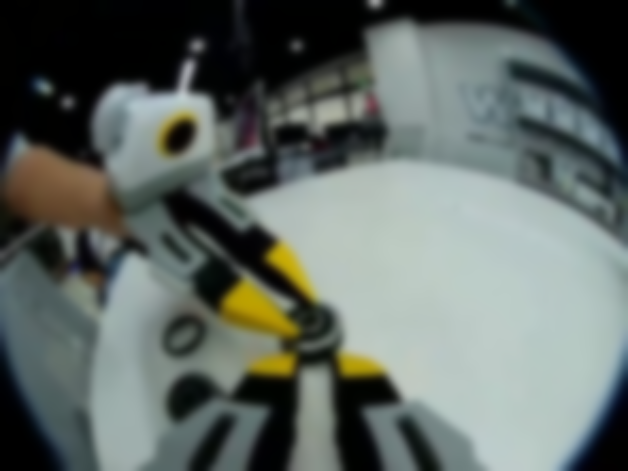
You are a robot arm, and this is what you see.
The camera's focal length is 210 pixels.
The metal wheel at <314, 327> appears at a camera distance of 5in.
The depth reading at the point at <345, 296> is 7in.
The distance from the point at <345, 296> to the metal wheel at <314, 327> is 2in.
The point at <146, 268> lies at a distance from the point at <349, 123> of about 126in.
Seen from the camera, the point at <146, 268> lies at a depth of 11in.
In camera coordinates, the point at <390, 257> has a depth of 8in.
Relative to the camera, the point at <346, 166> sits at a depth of 84in.
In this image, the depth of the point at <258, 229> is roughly 5in.
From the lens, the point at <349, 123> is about 105in away.
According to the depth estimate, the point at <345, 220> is 12in from the camera.
